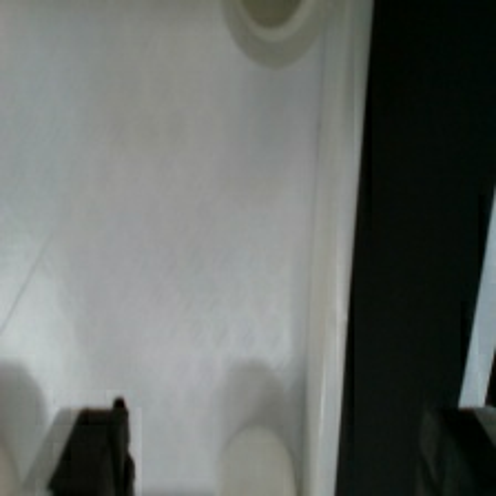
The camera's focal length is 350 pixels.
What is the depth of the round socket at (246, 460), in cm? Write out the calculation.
True span: about 2.8 cm
Edge pixels: (222, 460), (291, 460)
Span in the image = 291 - 222 = 69 px
Depth = focal length * true span / span in the image = 350 * 2.8 / 69 = 14.2 cm
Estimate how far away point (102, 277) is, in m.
0.13
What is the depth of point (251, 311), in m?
0.14
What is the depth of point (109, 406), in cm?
14.1
